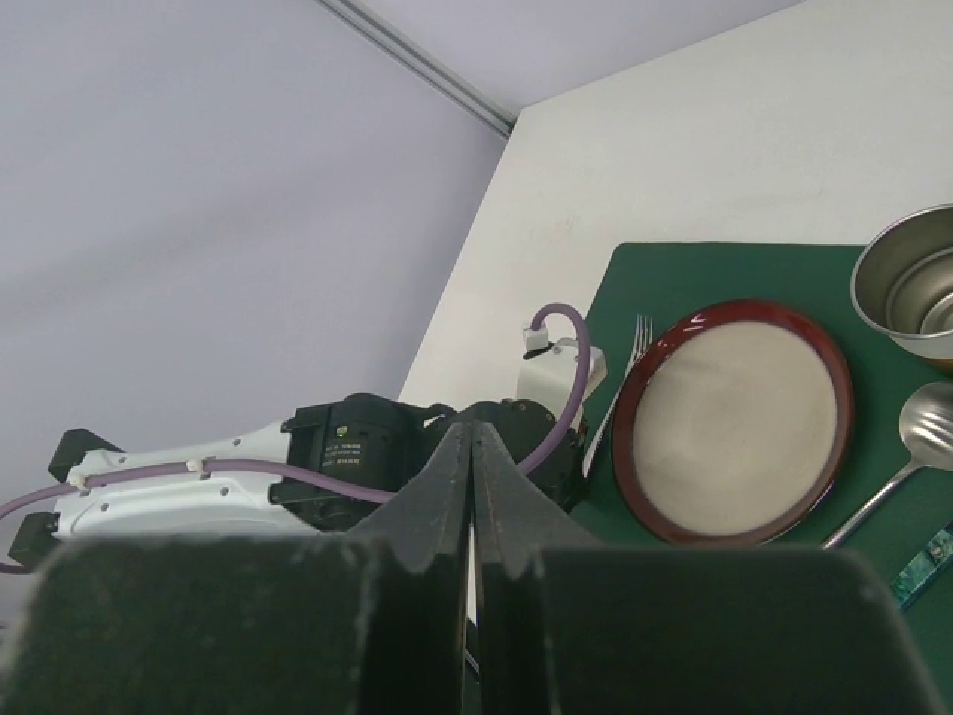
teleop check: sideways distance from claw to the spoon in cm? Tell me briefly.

Estimate: 26.2 centimetres to the right.

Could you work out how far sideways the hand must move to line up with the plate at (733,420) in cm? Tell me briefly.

19.7 centimetres to the right, roughly.

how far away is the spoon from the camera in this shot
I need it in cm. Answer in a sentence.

The spoon sits about 33.3 centimetres away.

